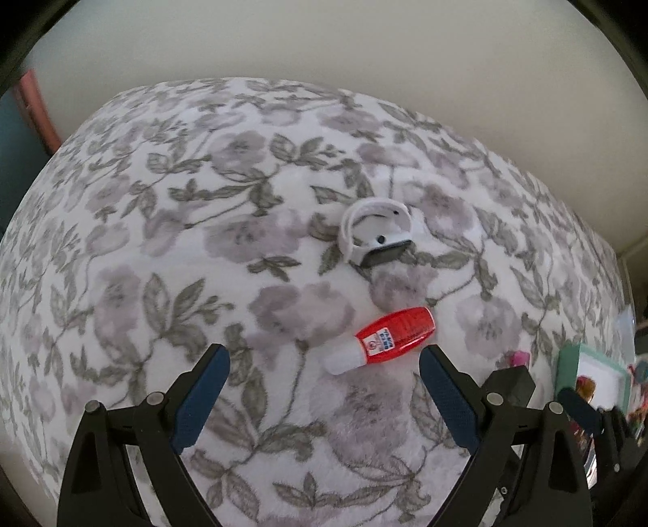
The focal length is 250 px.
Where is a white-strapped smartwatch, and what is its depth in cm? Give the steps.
Pixel: (385, 247)
Opposite edges: (339, 229), (411, 235)
Span in pixels = sqrt((411 - 339)**2 + (235 - 229)**2) = 72 px
Actual span ~ 5.0 cm
Depth = focal length * actual span / span in pixels = 250 * 5.0 / 72 = 17.4 cm
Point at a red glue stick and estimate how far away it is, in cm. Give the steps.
Pixel: (399, 332)
Opposite edges: (369, 324), (387, 360)
Span in pixels = sqrt((387 - 369)**2 + (360 - 324)**2) = 40 px
Actual span ~ 2.5 cm
Depth = focal length * actual span / span in pixels = 250 * 2.5 / 40 = 15.6 cm
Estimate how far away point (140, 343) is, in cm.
14.5
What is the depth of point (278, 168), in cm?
21.8
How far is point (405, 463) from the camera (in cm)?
13.2
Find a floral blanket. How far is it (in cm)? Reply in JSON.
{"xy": [181, 223], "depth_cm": 18.7}
